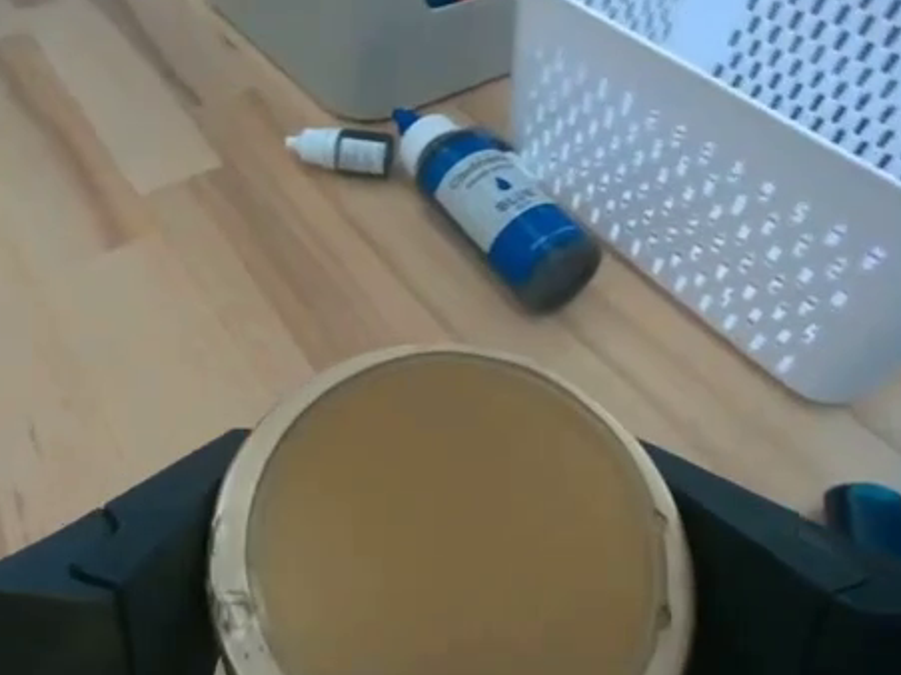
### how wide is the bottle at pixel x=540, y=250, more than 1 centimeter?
Yep.

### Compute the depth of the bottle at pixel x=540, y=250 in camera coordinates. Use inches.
Approx. 8.7 inches.

